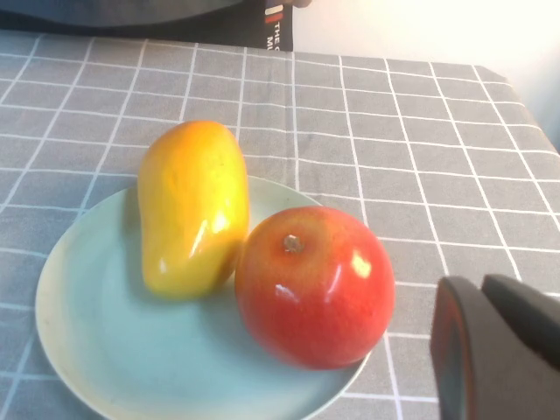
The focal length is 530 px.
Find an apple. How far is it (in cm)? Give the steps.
Position in the image: (314, 285)
Edges: (315, 206), (315, 368)
Size in the image = 368 - 206 = 162 px
Real size ~ 7.9 cm
Distance = focal length * real size / size in the image = 530 * 7.9 / 162 = 25.8 cm
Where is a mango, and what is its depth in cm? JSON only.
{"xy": [193, 210], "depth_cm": 28.7}
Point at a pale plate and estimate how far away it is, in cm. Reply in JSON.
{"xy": [105, 350], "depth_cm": 27.5}
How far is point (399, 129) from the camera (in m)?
0.472
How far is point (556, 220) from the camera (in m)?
0.407
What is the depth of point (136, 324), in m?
0.288
